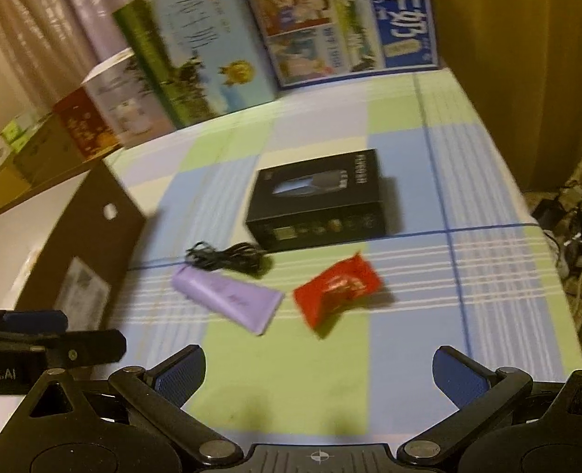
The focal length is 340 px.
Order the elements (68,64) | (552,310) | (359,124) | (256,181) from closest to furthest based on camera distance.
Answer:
(552,310) < (256,181) < (359,124) < (68,64)

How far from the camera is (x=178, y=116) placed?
1.982ft

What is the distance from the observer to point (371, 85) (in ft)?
1.700

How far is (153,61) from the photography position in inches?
20.35

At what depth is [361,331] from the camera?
10.30 inches

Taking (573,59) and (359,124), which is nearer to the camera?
(359,124)

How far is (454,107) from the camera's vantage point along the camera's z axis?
1.377 feet

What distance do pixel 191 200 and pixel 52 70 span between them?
5.822ft

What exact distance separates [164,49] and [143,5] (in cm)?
9.0

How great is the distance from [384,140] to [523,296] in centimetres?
25.5

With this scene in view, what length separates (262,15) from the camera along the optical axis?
0.489 m

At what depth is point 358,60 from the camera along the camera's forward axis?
526 mm

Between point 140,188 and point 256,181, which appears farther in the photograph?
point 140,188

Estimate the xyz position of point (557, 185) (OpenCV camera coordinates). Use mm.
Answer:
(719, -158, 744)

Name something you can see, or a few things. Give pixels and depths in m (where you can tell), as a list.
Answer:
- checked tablecloth [484,203]: 0.302 m
- open carton [87,241]: 0.346 m
- black box [320,201]: 0.306 m
- coiled black cable [227,257]
- red packet [337,290]: 0.261 m
- purple tube [229,299]: 0.304 m

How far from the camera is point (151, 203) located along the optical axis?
488 mm

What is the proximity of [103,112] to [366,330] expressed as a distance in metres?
0.635

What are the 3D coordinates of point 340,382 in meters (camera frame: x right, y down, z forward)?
(0.035, 0.106, 0.239)
